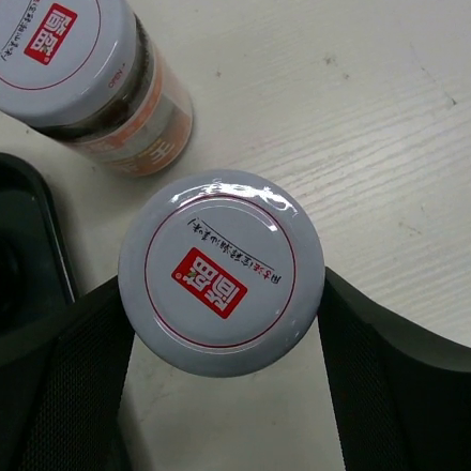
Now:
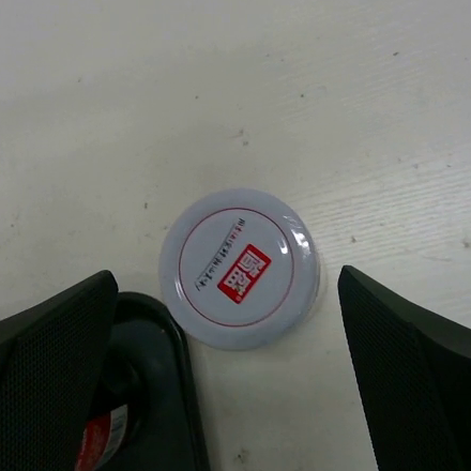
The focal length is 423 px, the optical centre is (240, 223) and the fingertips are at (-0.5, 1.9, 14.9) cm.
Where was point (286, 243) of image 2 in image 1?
out of view
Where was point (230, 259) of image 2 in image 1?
[35, 23]
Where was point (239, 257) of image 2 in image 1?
[44, 19]
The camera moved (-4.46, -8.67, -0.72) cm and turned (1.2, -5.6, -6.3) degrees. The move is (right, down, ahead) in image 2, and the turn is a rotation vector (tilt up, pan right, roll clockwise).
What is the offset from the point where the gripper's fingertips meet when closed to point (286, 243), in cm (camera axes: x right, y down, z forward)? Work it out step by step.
In image 1: out of view, so can't triangulate
Depth ≈ 15.5 cm
Right of the camera = (x - centre x) · depth / focal length = (286 - 240) · 15.5 / 423 = 1.7 cm
Down from the camera = (y - centre y) · depth / focal length = (243 - 223) · 15.5 / 423 = 0.7 cm
Offset = (right, down, depth) - fingertips = (1.7, 0.7, 15.5) - (-0.5, 1.9, 14.9) = (2.2, -1.2, 0.6) cm
Between the fingers? maybe
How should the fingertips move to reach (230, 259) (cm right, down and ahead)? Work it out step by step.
In image 1: (35, 23)
Lens distortion: small
Without the rotation = (35, 23) rotated by (-1.2, 5.6, 6.3) degrees = (107, 23)
Parallax in y = 23 - 259 = -236 px
Pixels from centre = 23 - 223 = -200 px
Depth = (focal length · move down - pixels from centre · move ahead) / parallax = (423 · (-8.67) - (-200) · (-0.72)) / (-236) = (-3667.41 - 144) / (-236) = -3811.41 / (-236) = 16.2 cm
Right of the camera = (x - centre x) · depth / focal length = (230 - 240) · 16.2 / 423 = -0.4 cm
Down from the camera = (y - centre y) · depth / focal length = (259 - 223) · 16.2 / 423 = 1.4 cm
Offset = (right, down, depth) - fingertips = (-0.4, 1.4, 16.2) - (-0.5, 1.9, 14.9) = (0.1, -0.5, 1.3) cm
Between the fingers? maybe
